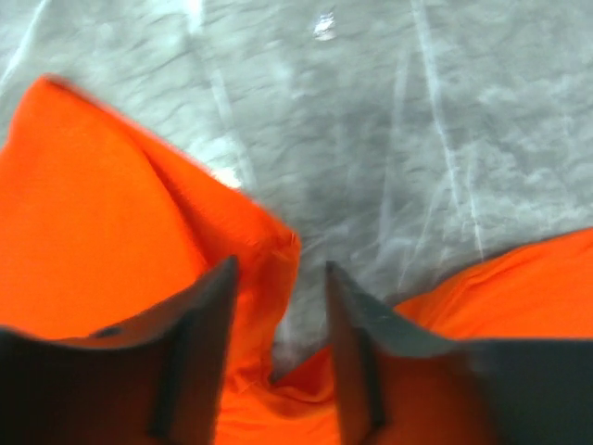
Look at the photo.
- find the forward offset of the cloth at <114, 222> from the fingertips along the tool axis
- 0.025 m
- sideways offset the cloth at <114, 222> vs gripper
- 0.078 m to the left
